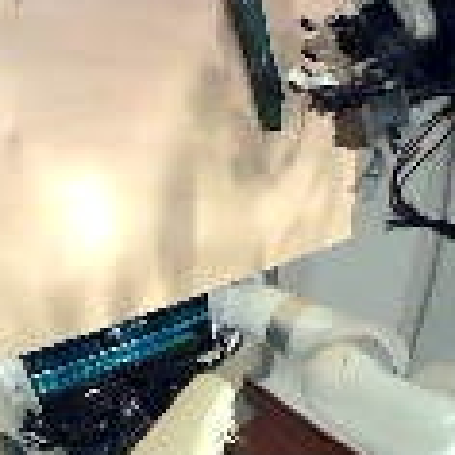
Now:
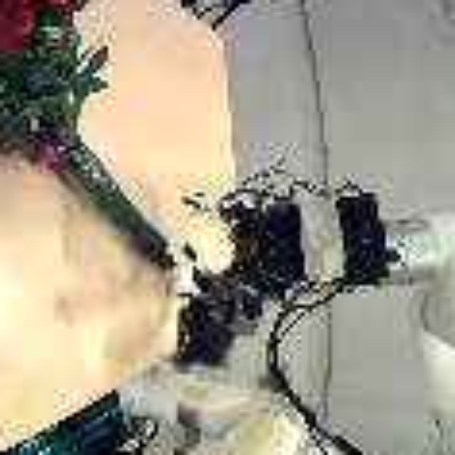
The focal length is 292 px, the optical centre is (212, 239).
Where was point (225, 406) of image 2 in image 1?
[313, 329]
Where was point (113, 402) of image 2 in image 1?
[203, 307]
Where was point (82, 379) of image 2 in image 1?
[175, 274]
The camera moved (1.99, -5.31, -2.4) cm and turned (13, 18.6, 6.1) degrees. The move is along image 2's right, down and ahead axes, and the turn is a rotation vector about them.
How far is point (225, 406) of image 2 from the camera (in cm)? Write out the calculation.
Match in image 1: (313, 329)
Lens distortion: too large to triangulate
Depth: about 40.7 cm
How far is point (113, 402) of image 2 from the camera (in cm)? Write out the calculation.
Match in image 1: (203, 307)
Lens distortion: too large to triangulate
Depth: about 46.5 cm
